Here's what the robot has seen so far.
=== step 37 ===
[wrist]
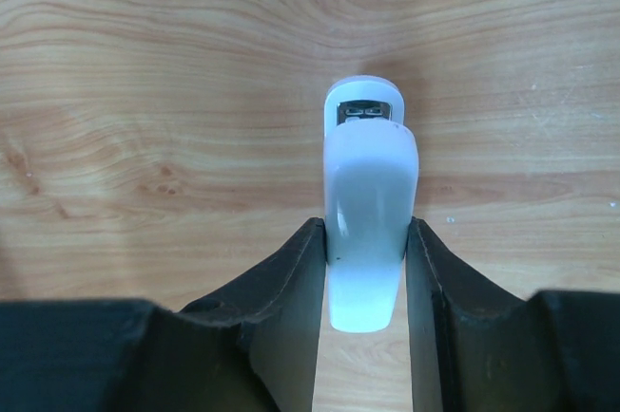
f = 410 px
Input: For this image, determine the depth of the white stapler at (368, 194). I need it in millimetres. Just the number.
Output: 120
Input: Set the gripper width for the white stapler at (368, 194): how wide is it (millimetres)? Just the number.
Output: 27
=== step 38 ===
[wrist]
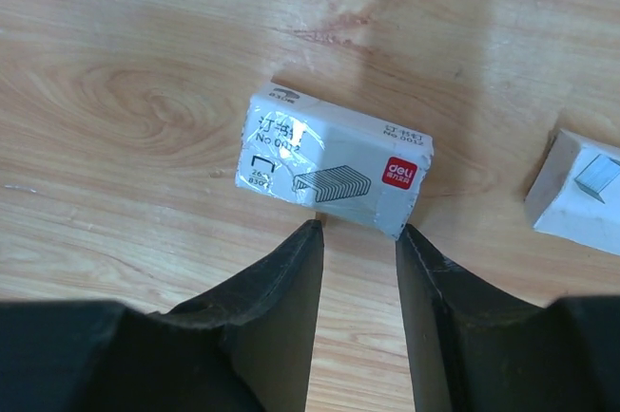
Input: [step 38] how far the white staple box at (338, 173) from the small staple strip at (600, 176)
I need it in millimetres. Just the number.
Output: 83
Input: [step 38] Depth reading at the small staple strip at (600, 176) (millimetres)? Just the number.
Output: 129
